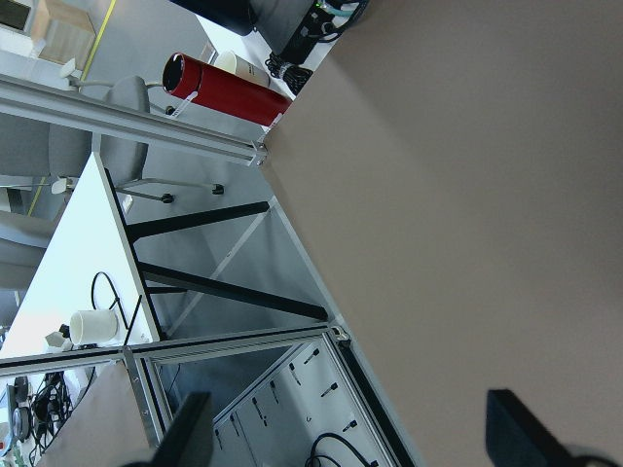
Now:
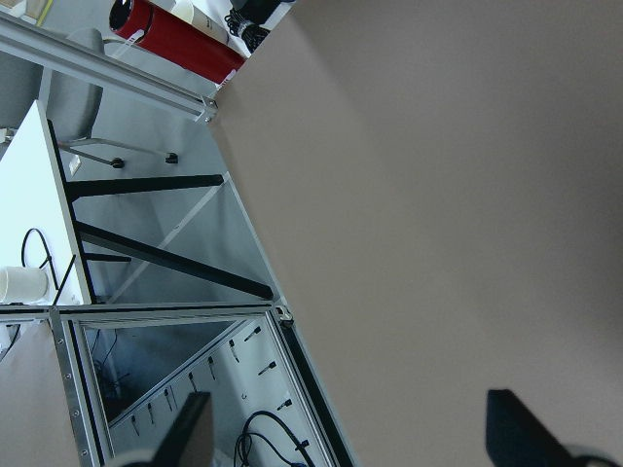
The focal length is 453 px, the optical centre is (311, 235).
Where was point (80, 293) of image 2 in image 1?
[148, 331]
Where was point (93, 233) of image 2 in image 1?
[154, 272]
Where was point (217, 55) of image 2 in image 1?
[263, 100]
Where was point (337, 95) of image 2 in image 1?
[382, 130]
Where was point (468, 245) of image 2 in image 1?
[531, 270]
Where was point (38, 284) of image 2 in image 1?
[109, 325]
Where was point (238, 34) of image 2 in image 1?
[280, 76]
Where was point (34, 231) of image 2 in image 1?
[101, 274]
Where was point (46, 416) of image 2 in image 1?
[129, 452]
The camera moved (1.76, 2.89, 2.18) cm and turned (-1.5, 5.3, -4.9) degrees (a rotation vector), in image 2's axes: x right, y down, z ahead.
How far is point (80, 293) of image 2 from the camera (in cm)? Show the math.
Match in image 1: (148, 331)
Lens distortion: small
With the camera's turn undone = (148, 331) rotated by (1.5, -5.3, 4.9) degrees = (92, 306)
Shift in y = 306 - 293 = 13 px
Pixels from centre = 306 - 235 = 71 px
Depth = (focal length * move down - pixels from centre * move ahead) / shift = (453 * 2.89 - 71 * 2.18) / 13 = (1309.17 - 154.78) / 13 = 1154.39 / 13 = 88.8 cm
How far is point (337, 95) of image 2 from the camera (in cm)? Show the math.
Match in image 1: (382, 130)
Lens distortion: small
With the camera's turn undone = (382, 130) rotated by (1.5, -5.3, 4.9) degrees = (349, 123)
Shift in y = 123 - 95 = 28 px
Pixels from centre = 123 - 235 = -112 px
Depth = (focal length * move down - pixels from centre * move ahead) / shift = (453 * 2.89 - (-112) * 2.18) / 28 = (1309.17 - (-244.16)) / 28 = 1553.33 / 28 = 55.5 cm
